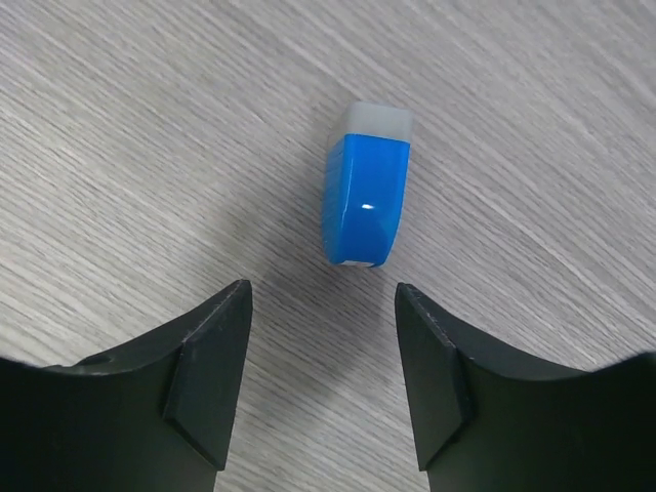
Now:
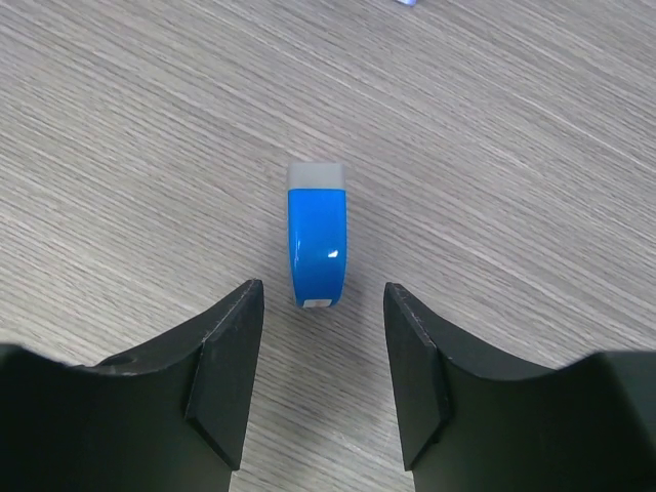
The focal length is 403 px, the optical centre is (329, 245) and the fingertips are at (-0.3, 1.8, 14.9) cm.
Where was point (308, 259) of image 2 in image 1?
[356, 218]
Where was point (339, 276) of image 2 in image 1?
[387, 240]
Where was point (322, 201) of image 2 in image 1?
[382, 152]
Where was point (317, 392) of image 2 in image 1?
[334, 348]
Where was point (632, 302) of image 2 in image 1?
out of view
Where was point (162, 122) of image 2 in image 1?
[196, 22]
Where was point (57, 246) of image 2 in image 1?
[66, 155]
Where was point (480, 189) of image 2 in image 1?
[539, 157]
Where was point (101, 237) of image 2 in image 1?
[117, 152]
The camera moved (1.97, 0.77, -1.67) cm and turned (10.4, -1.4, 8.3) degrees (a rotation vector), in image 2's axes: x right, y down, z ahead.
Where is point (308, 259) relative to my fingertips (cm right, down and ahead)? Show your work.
Match in image 1: (356, 218)
Lens distortion: small
Without the rotation = (356, 218) rotated by (-10.4, 1.4, -8.3) degrees = (367, 287)
Shift in x = 367 − 308 = 59 px
Pixels from centre = 367 − 329 = 38 px
Depth = (focal length × move right − pixels from centre × move ahead) / shift = (403 × 1.97 − 38 × (-1.67)) / 59 = (793.91 − (-63.46)) / 59 = 857.37 / 59 = 14.5 cm
Right of the camera = (x − centre x) × depth / focal length = (308 − 329) × 14.5 / 403 = -0.8 cm
Down from the camera = (y − centre y) × depth / focal length = (259 − 245) × 14.5 / 403 = 0.5 cm
From the fingertips = (right, down, depth) − fingertips = (-0.8, 0.5, 14.5) − (-0.3, 1.8, 14.9) = (-0.5, -1.3, -0.4) cm
Would the fingertips close on that exact spot? maybe
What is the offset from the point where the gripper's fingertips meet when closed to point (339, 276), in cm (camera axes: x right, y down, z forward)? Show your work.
Match in image 1: (387, 240)
Lens distortion: small
Without the rotation = (387, 240) rotated by (-10.4, 1.4, -8.3) degrees = (402, 304)
Shift in x = 402 − 339 = 63 px
Pixels from centre = 402 − 329 = 73 px
Depth = (focal length × move right − pixels from centre × move ahead) / shift = (403 × 1.97 − 73 × (-1.67)) / 63 = (793.91 − (-121.91)) / 63 = 915.82 / 63 = 14.5 cm
Right of the camera = (x − centre x) × depth / focal length = (339 − 329) × 14.5 / 403 = 0.4 cm
Down from the camera = (y − centre y) × depth / focal length = (276 − 245) × 14.5 / 403 = 1.1 cm
From the fingertips = (right, down, depth) − fingertips = (0.4, 1.1, 14.5) − (-0.3, 1.8, 14.9) = (0.7, -0.7, -0.4) cm
Would the fingertips close on that exact spot? yes
